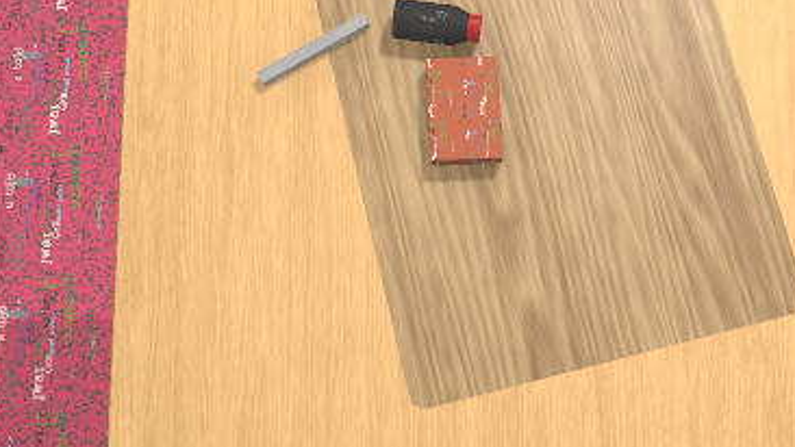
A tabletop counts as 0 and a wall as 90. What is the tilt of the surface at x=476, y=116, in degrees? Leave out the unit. 0
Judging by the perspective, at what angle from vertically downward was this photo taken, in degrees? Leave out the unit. 8
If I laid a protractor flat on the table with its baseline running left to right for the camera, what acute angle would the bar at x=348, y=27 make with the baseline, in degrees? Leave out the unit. 30
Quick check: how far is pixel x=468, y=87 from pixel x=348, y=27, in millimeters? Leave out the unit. 144
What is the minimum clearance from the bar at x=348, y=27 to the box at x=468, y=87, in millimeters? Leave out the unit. 75
